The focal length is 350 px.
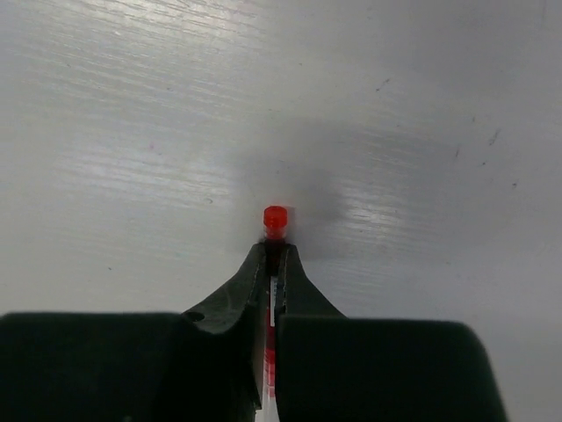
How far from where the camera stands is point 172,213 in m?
0.140

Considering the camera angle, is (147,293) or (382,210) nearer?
(382,210)

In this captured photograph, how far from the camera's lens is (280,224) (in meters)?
0.137

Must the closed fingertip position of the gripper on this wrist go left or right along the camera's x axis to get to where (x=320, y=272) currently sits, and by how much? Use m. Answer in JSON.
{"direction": "right", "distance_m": 0.020}

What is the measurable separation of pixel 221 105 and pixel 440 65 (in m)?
0.074

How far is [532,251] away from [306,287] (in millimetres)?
112

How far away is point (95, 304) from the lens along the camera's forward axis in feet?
0.540

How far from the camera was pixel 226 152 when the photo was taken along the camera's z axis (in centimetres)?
12.8

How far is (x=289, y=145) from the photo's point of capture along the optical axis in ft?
0.413

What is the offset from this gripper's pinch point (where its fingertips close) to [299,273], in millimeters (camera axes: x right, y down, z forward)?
(9, 1, -42)

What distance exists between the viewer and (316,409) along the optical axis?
29mm

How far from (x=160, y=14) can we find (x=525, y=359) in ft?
0.745

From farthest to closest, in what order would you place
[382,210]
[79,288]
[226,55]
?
[79,288], [382,210], [226,55]

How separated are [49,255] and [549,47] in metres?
0.207

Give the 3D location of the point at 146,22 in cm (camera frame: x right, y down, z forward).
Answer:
(-4.5, -5.9, 10.7)

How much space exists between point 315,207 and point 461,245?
65 millimetres

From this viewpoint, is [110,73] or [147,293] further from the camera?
[147,293]

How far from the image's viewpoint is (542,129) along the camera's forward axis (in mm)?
121

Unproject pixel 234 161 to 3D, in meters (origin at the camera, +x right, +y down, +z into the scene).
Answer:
(-0.020, -0.018, 0.129)

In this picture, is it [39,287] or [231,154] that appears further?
[39,287]

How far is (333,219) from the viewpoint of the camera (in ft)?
0.460

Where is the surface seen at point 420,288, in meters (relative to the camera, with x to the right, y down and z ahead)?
(0.060, 0.037, 0.157)

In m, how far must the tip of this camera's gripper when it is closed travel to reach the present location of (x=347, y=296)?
0.041

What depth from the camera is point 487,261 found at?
0.489 ft

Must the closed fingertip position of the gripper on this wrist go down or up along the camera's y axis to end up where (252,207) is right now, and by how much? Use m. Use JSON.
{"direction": "up", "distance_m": 0.019}

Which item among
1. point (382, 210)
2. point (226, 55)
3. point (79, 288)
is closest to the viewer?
point (226, 55)

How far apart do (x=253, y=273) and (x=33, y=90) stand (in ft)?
0.325
